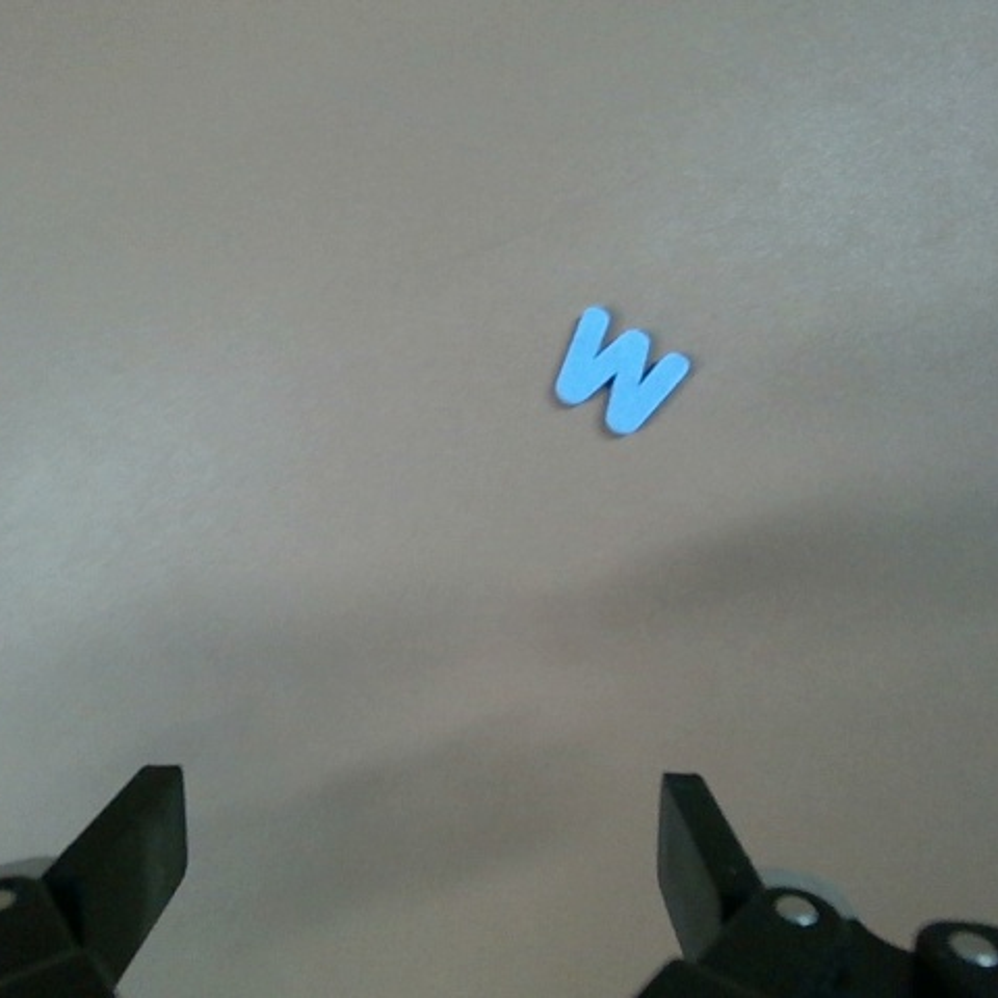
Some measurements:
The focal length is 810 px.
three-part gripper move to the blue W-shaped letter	right 1.9 inches / up 3.9 inches / forward 4.2 inches
